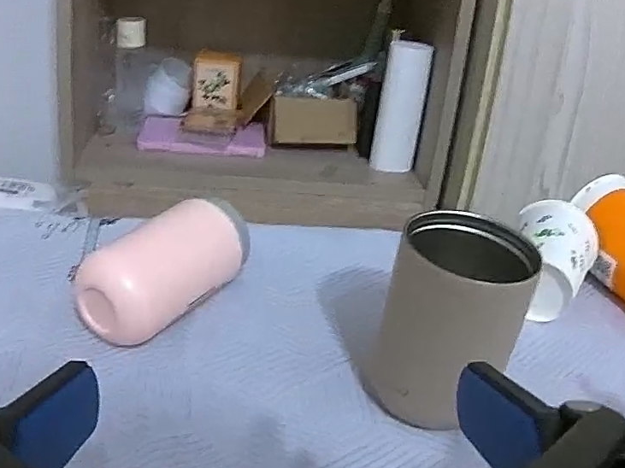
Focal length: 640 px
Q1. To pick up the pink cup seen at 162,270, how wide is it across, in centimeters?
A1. About 6.0 cm

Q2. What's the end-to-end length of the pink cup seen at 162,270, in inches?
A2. About 4.8 in

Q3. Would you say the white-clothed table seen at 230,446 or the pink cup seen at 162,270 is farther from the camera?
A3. The pink cup

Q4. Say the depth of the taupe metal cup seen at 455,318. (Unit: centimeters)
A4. About 29.6 cm

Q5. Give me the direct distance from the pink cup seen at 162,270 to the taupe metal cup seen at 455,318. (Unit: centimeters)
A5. About 16.8 cm

